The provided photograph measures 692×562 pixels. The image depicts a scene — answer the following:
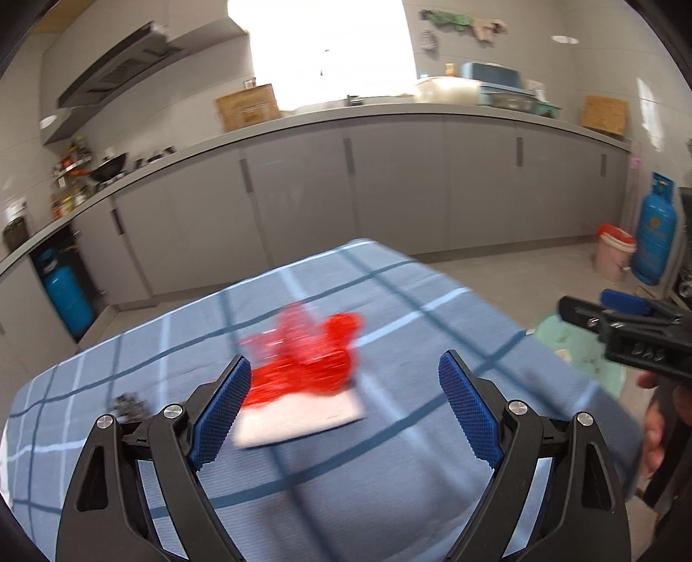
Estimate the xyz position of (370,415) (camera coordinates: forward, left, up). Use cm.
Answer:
(20.5, -2.1, -11.3)

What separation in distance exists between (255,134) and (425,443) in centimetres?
110.4

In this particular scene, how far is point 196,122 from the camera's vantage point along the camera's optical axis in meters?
1.28

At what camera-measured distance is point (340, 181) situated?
1050 millimetres

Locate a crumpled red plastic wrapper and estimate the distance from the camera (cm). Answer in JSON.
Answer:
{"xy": [309, 355], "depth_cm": 19.1}

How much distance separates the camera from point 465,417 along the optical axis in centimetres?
7.9

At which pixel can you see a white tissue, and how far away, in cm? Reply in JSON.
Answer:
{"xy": [303, 418], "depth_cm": 19.5}

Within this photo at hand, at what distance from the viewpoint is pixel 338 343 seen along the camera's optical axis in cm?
20.9

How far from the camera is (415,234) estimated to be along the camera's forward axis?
3.926 ft

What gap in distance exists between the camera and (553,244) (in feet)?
4.10

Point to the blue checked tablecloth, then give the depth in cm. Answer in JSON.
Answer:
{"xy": [389, 433], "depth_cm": 18.8}

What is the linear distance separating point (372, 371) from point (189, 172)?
3.792 ft

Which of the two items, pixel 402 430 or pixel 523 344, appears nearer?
pixel 402 430

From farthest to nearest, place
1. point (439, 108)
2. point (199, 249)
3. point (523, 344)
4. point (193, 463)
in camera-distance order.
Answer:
1. point (199, 249)
2. point (439, 108)
3. point (523, 344)
4. point (193, 463)

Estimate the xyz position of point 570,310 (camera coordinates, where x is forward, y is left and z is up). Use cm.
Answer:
(13.2, -15.0, -1.9)

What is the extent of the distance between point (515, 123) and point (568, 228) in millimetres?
761

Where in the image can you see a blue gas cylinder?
(656, 234)

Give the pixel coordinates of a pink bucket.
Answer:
(615, 253)

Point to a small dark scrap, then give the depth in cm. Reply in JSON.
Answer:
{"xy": [131, 405], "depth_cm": 18.5}

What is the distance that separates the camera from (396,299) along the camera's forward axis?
330 millimetres

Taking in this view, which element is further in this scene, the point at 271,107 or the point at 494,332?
the point at 271,107

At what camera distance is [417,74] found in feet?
3.99

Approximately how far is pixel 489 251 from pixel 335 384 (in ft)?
4.34
